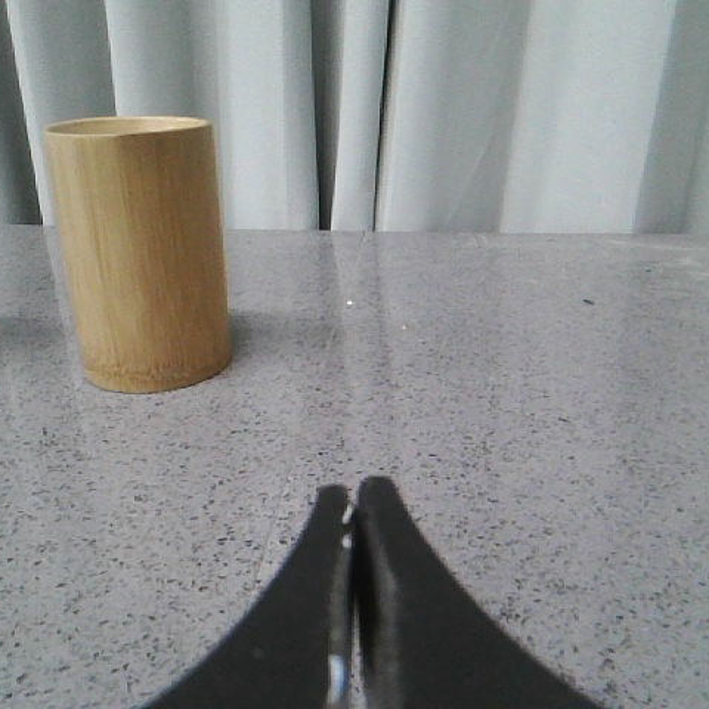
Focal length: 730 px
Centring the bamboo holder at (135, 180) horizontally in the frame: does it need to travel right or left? right
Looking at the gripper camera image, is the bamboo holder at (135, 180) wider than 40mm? yes
